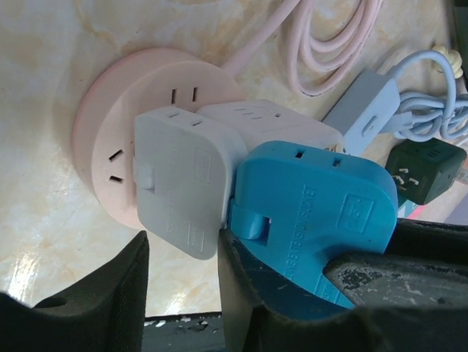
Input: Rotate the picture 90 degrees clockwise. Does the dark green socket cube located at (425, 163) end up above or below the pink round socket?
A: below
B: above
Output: A
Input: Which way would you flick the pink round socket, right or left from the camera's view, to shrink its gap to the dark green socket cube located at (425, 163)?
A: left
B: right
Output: B
